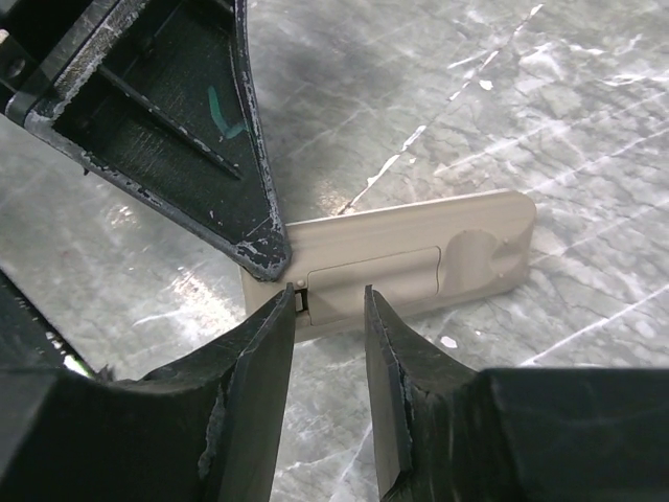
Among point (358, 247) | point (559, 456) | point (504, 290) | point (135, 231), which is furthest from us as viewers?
point (135, 231)

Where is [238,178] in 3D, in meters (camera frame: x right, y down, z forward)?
(-0.034, -0.024, 0.137)

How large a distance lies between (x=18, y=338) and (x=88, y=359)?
3.9cm

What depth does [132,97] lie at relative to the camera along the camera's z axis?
0.116 m

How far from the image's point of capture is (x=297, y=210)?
8.61 inches

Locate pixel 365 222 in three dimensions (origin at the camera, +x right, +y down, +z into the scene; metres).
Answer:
(0.009, -0.010, 0.162)

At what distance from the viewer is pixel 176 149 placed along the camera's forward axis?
128 millimetres

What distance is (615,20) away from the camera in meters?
0.232

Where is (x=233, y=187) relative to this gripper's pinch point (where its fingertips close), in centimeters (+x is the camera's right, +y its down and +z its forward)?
(-3.1, -3.9, -1.2)

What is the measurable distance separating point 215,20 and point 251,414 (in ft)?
0.379

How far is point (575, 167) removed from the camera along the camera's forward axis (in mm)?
218

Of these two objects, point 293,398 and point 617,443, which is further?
point 293,398

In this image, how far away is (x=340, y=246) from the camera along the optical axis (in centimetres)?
15.7

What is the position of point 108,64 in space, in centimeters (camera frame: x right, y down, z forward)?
(-6.3, -5.0, 10.9)

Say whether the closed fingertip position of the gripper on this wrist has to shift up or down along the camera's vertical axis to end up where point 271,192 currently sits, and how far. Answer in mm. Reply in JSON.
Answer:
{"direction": "up", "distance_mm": 38}

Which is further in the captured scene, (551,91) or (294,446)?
(551,91)

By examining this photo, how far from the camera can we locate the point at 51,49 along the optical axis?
0.330 ft

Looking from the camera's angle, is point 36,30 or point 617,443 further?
point 36,30

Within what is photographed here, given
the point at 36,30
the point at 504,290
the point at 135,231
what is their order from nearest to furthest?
the point at 36,30 < the point at 504,290 < the point at 135,231

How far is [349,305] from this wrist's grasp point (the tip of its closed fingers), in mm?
13

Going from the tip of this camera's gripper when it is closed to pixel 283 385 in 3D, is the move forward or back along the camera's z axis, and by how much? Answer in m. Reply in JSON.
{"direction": "back", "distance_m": 0.022}

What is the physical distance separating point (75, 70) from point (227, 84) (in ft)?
0.141

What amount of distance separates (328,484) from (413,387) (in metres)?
0.161

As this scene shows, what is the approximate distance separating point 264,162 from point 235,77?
2.8 centimetres

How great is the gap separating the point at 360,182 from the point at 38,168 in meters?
0.180

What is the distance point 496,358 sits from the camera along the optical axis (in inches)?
7.99

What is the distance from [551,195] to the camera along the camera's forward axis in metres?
0.216
